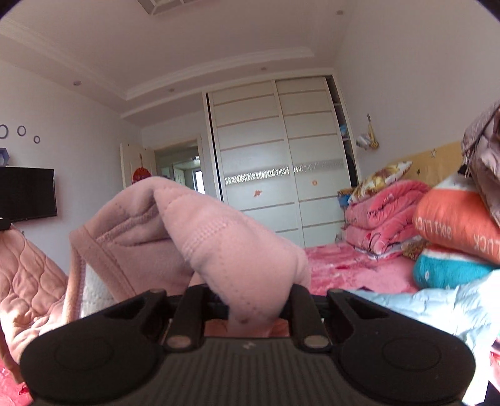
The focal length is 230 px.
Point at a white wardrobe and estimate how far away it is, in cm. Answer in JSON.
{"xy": [280, 154], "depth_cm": 250.3}
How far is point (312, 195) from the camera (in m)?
2.530
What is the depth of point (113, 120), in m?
2.308
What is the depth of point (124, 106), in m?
2.339
